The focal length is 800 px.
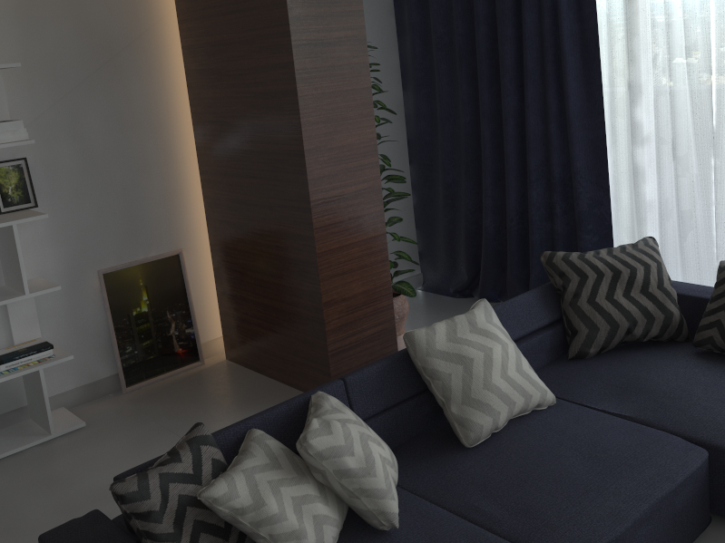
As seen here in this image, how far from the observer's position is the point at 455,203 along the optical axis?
5.38m

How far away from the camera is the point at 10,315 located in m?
4.13

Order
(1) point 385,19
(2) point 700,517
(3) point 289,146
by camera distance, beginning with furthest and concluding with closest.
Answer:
(1) point 385,19, (3) point 289,146, (2) point 700,517

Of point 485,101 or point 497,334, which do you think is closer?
point 497,334

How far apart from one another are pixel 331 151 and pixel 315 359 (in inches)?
41.7

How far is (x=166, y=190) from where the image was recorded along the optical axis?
181 inches

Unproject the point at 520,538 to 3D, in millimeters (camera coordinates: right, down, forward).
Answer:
(459, 769, 2382)

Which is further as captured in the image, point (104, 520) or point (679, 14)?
point (679, 14)

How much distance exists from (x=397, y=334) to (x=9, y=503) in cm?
226

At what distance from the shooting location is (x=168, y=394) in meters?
4.47

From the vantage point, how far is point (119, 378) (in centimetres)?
459

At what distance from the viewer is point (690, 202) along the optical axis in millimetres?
4155

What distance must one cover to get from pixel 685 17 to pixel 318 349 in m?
2.49

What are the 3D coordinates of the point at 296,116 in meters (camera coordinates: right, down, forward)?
(-0.31, -0.73, 3.73)

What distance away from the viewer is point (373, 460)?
8.18 ft

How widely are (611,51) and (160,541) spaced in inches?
133

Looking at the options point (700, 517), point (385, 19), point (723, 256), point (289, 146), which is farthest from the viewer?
point (385, 19)

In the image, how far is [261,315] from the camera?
443 centimetres

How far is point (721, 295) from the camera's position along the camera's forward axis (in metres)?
3.36

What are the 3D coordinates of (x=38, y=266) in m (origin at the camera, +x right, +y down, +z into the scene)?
(-1.66, -0.03, 4.22)

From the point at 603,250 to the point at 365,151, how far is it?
1.26 metres

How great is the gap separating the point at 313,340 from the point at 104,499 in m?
1.18
